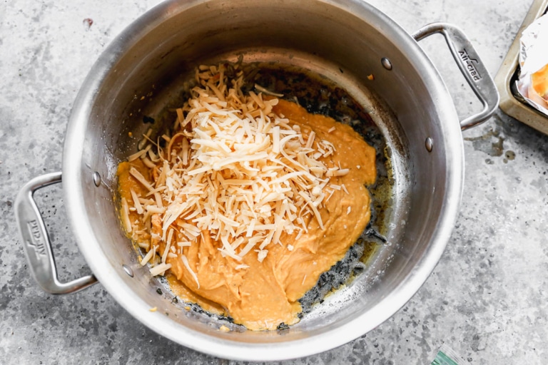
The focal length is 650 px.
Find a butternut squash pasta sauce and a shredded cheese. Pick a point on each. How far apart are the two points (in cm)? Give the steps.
Butternut squash pasta sauce: at (246, 201), depth ≈ 44.4 cm
Shredded cheese: at (231, 173), depth ≈ 44.9 cm
Gap across the image ≈ 2.2 cm
Depth gap = 44.9 − 44.4 = 0.5 cm
Straight-line distance = √(gap across the image² + depth gap²) = √(2.2² + 0.5²) = 2.3 cm
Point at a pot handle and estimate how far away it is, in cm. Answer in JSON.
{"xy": [42, 239], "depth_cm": 39.8}
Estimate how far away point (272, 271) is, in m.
0.456
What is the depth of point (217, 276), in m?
0.452
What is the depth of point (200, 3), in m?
0.434
